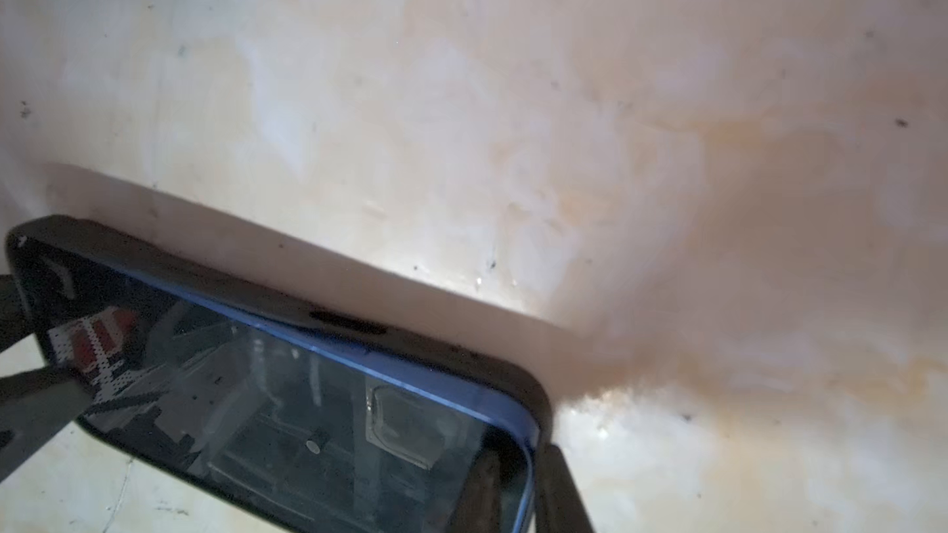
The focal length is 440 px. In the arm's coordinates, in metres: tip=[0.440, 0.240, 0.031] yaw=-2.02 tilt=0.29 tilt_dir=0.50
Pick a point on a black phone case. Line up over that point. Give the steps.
Black phone case: pixel (273, 303)
Where the gripper would land: (516, 468)
Gap right in the picture ~ -0.062 m
Gap up in the picture ~ 0.029 m
Picture right, in the arm's axes = (cos(yaw), sin(yaw)) = (cos(-2.02), sin(-2.02)) = (-0.434, -0.901)
Picture up, in the arm's axes = (-sin(yaw), cos(yaw)) = (0.901, -0.434)
Move = gap right * picture right + gap up * picture up = -0.062 * (-0.434, -0.901) + 0.029 * (0.901, -0.434) = (0.053, 0.043) m
Goal = tip + move = (0.440, 0.240) + (0.053, 0.043) = (0.493, 0.283) m
Length of the move = sqrt(0.053**2 + 0.043**2) = 0.068 m
Lined up already (within 0.02 m)? 0.068 >= 0.02, so no
